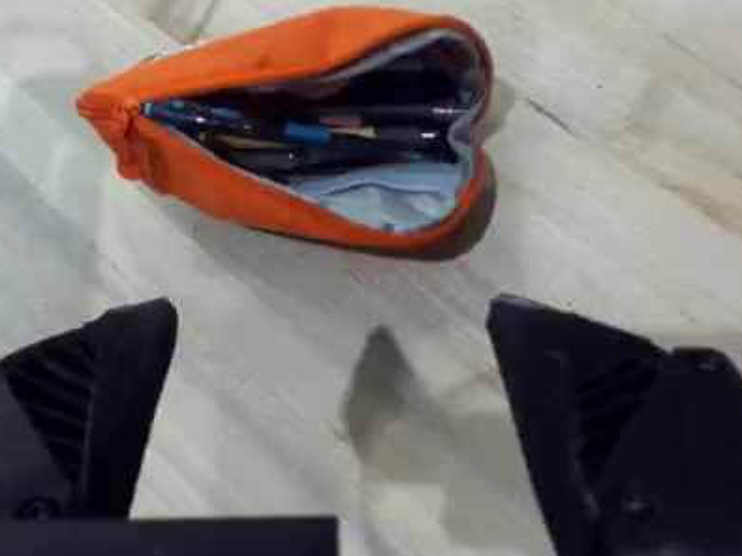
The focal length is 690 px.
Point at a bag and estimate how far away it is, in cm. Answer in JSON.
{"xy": [295, 124], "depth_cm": 35.9}
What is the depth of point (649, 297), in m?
0.349
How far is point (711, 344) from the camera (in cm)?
33.8
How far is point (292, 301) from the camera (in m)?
0.406
